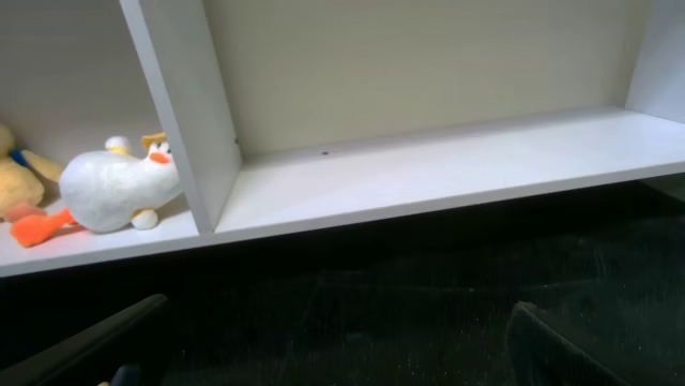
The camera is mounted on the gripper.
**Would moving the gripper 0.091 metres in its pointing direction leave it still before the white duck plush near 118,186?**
yes

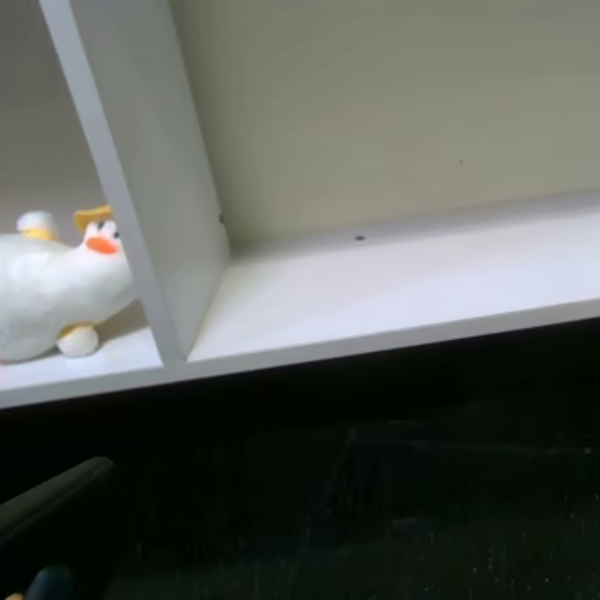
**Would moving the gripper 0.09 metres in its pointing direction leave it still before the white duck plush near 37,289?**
yes

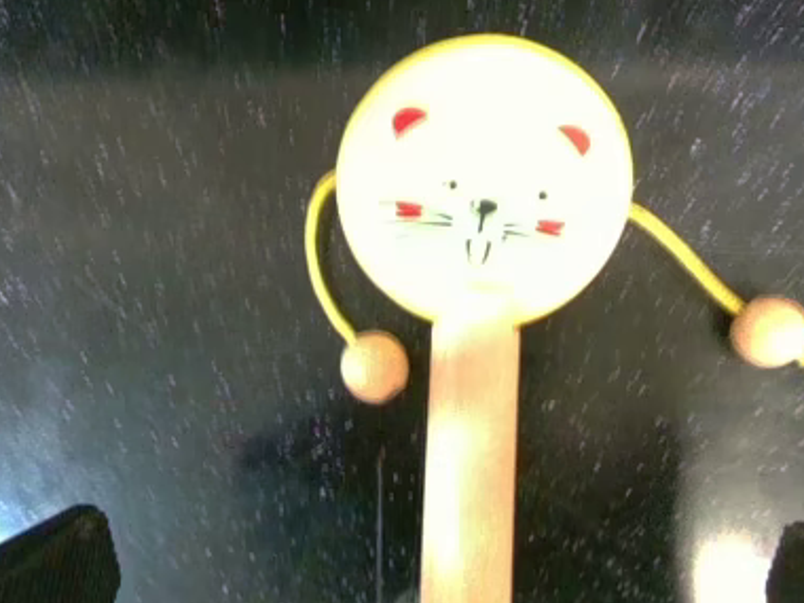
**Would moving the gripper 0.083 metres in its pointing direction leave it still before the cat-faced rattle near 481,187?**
no

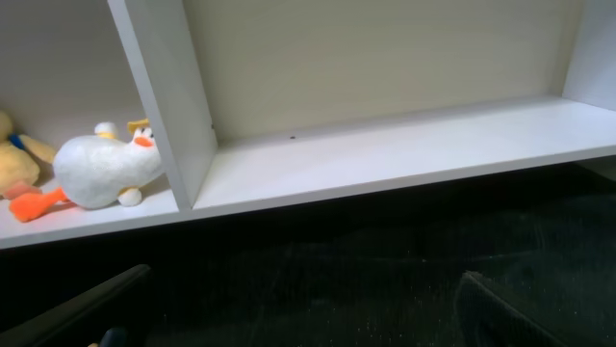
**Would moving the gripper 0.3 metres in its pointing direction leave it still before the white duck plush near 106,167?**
no

